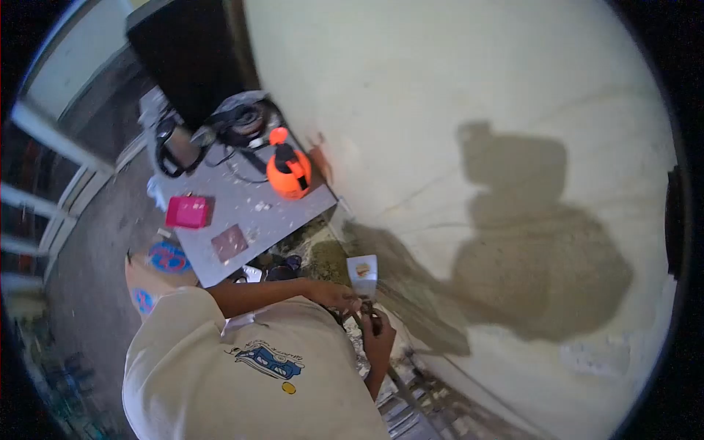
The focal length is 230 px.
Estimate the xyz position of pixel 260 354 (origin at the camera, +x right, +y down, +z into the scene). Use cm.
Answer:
(-8.2, 13.8, 19.5)

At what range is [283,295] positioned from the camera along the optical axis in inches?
16.02

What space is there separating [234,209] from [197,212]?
5.82 inches

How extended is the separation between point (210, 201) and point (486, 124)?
84.1 cm

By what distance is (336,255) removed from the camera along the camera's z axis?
4.640 ft

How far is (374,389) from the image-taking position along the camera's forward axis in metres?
0.384

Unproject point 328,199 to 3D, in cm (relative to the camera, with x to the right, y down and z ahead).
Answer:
(-4.1, -8.4, 82.6)

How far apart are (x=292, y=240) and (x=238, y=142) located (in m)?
0.754

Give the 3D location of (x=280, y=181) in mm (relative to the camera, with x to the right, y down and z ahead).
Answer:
(-176, -124, 654)

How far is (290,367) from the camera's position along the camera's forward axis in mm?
199

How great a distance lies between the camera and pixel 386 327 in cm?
41.7

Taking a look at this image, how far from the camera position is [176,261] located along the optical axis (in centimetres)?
77.0

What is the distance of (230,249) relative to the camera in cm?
74.2

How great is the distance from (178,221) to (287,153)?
562 mm

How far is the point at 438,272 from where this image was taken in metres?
0.450

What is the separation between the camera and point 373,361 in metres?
0.400

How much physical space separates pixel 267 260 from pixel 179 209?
64.8 cm
